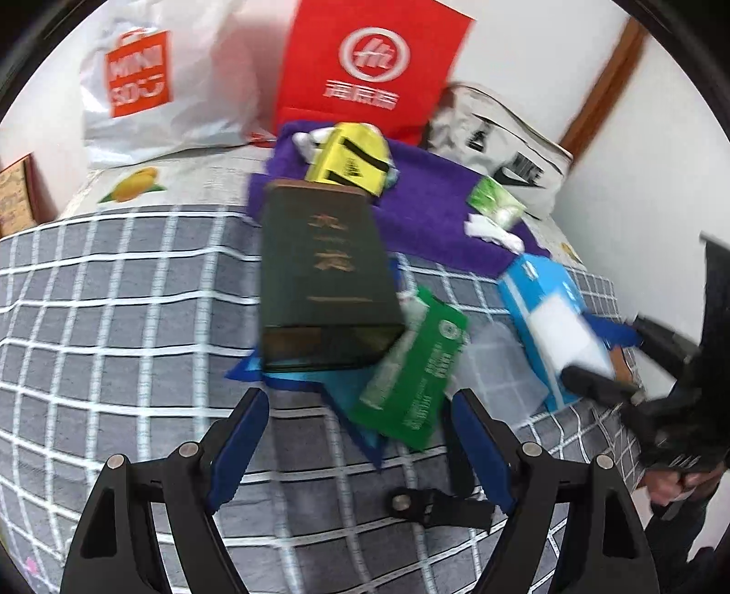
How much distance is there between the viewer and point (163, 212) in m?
0.18

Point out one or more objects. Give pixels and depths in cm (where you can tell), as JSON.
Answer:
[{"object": "blue tissue pack", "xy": [539, 283], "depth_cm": 23.6}, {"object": "checked bed cover", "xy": [113, 320]}, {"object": "purple towel", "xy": [424, 219]}, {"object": "green packet", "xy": [415, 371], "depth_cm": 19.1}, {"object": "dark green box", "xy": [323, 273], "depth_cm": 14.5}, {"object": "yellow pouch", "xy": [351, 159], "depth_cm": 26.6}]

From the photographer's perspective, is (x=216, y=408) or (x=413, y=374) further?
(x=413, y=374)

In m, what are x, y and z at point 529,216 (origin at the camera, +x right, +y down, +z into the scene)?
(0.332, -0.168, 0.486)

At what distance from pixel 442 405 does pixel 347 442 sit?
0.246ft

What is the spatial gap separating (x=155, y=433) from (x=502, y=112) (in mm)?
590

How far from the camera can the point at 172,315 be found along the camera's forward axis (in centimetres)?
15.7

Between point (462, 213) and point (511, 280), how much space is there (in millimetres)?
131

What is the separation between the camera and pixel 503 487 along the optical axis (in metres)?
0.06

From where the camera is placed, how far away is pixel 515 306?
268 millimetres

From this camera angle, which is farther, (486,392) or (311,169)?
(311,169)

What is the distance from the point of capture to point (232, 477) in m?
0.07

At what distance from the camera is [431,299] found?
9.10 inches

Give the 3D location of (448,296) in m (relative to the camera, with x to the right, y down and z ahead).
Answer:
(0.078, -0.001, 0.255)

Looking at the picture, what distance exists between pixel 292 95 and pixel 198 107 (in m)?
0.14

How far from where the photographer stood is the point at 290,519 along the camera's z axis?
0.11 m

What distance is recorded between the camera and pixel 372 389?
0.17 meters

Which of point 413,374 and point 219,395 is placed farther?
point 413,374
